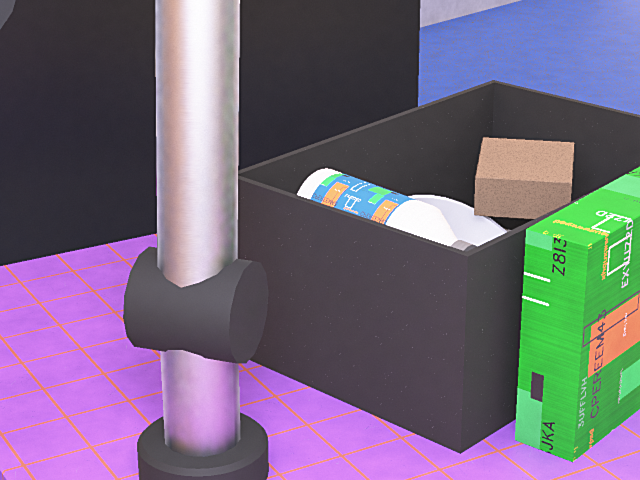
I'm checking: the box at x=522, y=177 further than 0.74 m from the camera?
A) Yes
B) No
A)
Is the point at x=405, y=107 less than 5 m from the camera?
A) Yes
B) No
A)
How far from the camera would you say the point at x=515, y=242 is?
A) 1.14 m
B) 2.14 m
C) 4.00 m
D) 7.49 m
A)
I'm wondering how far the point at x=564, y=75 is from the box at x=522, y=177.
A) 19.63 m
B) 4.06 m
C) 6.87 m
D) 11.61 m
B)
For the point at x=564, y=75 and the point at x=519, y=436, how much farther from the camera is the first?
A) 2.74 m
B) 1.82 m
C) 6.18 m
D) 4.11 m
D)
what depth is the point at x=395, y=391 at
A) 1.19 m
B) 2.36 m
A)
